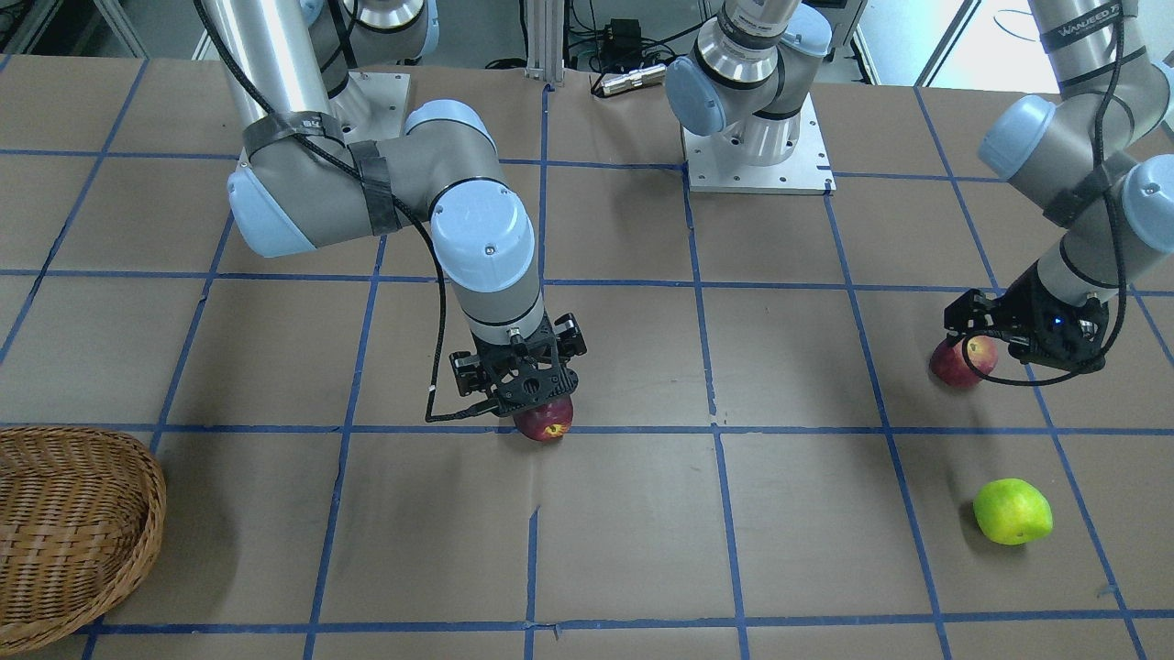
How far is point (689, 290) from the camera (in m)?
0.979
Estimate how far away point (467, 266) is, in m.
0.486
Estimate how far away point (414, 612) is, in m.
0.735
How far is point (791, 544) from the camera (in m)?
0.796
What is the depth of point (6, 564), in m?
0.719
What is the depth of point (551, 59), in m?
1.155
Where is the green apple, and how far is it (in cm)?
(1010, 512), 75.8 cm
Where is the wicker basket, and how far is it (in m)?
(82, 510), 0.758 m
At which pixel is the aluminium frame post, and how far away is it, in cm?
(545, 17), 108.6 cm
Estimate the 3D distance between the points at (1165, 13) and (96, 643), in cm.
331.2
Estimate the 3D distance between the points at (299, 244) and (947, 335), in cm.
75.7
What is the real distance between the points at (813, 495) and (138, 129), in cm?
122.5
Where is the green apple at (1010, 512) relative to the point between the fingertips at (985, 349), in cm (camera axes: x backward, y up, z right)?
6.9, -19.2, -1.3
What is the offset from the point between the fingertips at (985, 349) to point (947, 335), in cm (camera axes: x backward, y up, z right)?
1.2, 1.8, -5.5
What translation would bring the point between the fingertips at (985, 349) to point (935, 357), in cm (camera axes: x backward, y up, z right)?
-9.5, -1.3, -1.4
